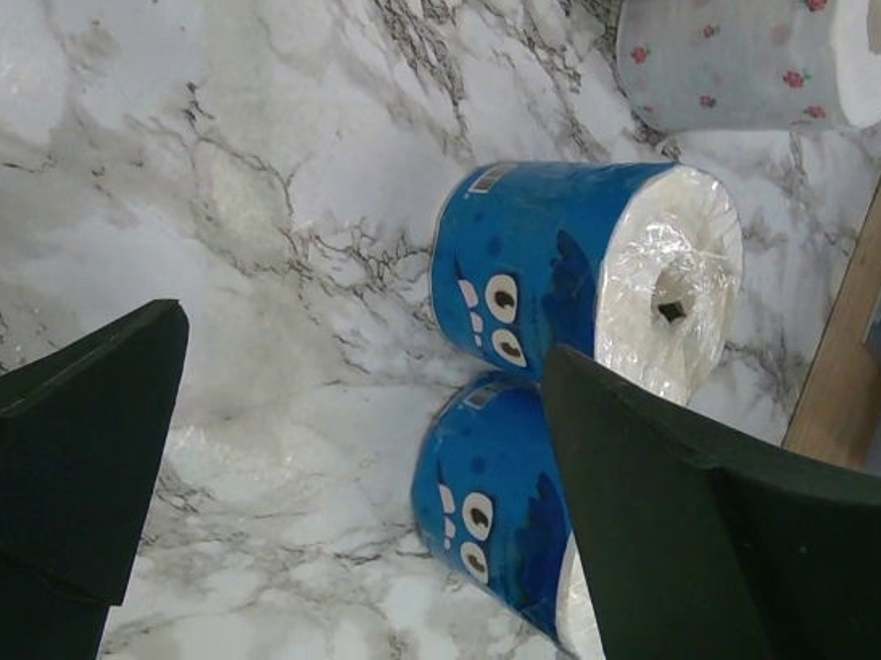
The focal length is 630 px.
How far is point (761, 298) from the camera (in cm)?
54.5
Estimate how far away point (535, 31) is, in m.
0.331
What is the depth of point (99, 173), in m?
0.221
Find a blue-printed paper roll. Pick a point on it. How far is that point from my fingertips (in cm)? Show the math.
Where the fingertips would meet: pixel (352, 361), depth ≈ 14.9 cm
Blue-printed paper roll: pixel (609, 261), depth ≈ 23.4 cm
Forward = object depth - fingertip depth = 23.4 - 14.9 = 8.5 cm
Right of the fingertips ≈ 9.2 cm
Down from the fingertips ≈ -2.6 cm
Total distance = √(forward² + right² + down²) = √(8.5² + 9.2² + (-2.6)²) = 12.8 cm
